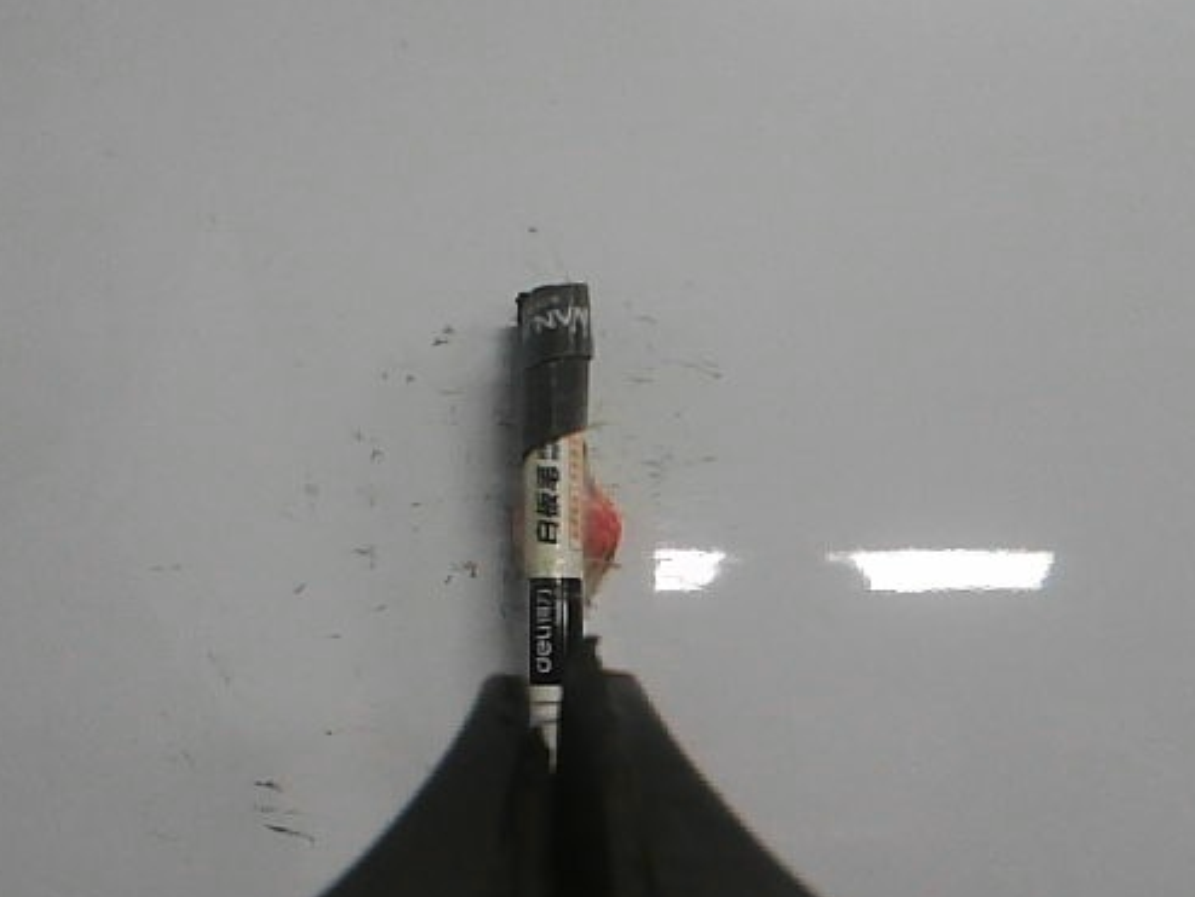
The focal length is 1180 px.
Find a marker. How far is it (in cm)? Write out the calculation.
Location: (555, 450)
Endpoints: (520, 515), (583, 514)
Span in pixels = sqrt((583 - 520)^2 + (515 - 514)^2) = 63 px
Real span: about 1.3 cm
Depth = focal length * real span / span in pixels = 1180 * 1.3 / 63 = 24.3 cm
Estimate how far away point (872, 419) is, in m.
0.35
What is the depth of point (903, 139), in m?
0.36
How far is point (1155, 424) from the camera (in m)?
0.35
